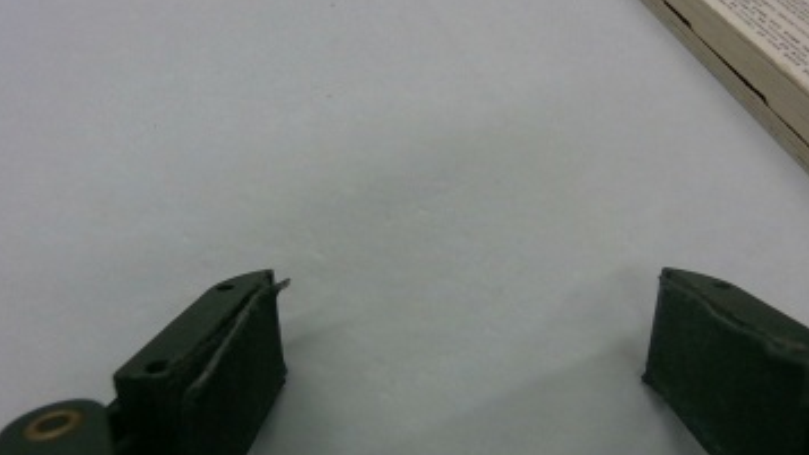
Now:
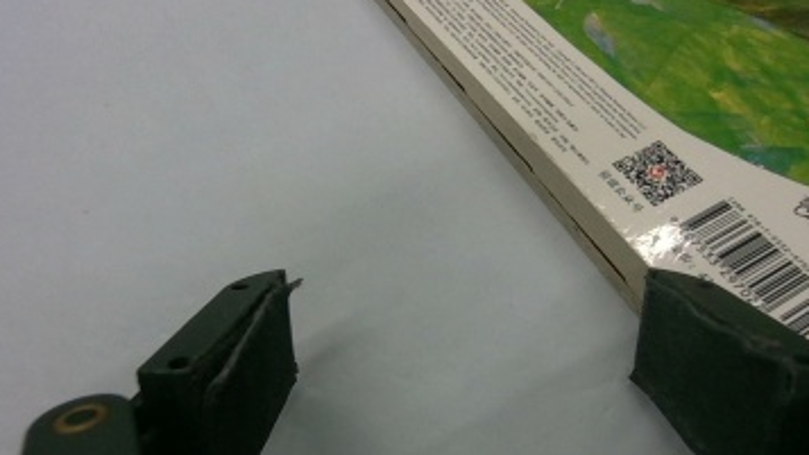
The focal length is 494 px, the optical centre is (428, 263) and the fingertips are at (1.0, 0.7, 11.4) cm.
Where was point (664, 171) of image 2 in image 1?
out of view
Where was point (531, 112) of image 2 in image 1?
[778, 45]
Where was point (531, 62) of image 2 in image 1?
[769, 2]
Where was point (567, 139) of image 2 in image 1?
out of view
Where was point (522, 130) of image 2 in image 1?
[769, 60]
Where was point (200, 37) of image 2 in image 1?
out of view
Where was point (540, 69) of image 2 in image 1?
[779, 9]
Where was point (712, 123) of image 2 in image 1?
out of view
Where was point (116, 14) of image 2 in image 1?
out of view
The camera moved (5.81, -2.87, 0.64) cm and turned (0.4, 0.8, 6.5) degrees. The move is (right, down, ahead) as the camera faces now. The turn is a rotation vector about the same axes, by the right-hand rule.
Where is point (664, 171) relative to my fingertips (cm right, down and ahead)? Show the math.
In image 1: out of view, so can't triangulate
Depth by eye ≈ 11.5 cm
Right of the camera = (x − centre x) × depth ÷ focal length = (664 − 428) × 11.5 ÷ 494 = 5.5 cm
Down from the camera = (y − centre y) × depth ÷ focal length = (171 − 263) × 11.5 ÷ 494 = -2.1 cm
From the fingertips = (right, down, depth) − fingertips = (5.5, -2.1, 11.5) − (1.0, 0.7, 11.4) = (4.5, -2.8, 0.1) cm
Between the fingers? no
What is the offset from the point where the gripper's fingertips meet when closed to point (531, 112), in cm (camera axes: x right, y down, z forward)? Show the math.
In image 1: (778, 45)
Lens distortion: small
Corrected for the turn = (778, 45) rotated by (-0.4, -0.8, -6.5) degrees = (740, 14)
Disparity in x = 740 − 531 = 209 px
Pixels from centre = 740 − 428 = 312 px
Depth = (focal length × move right − pixels from centre × move ahead) ÷ disparity = (494 × 5.81 − 312 × 0.64) ÷ 209 = (2870.14 − 199.68) ÷ 209 = 2670.46 ÷ 209 = 12.8 cm
Right of the camera = (x − centre x) × depth ÷ focal length = (531 − 428) × 12.8 ÷ 494 = 2.7 cm
Down from the camera = (y − centre y) × depth ÷ focal length = (112 − 263) × 12.8 ÷ 494 = -3.9 cm
From the fingertips = (right, down, depth) − fingertips = (2.7, -3.9, 12.8) − (1.0, 0.7, 11.4) = (1.7, -4.6, 1.4) cm
Between the fingers? no
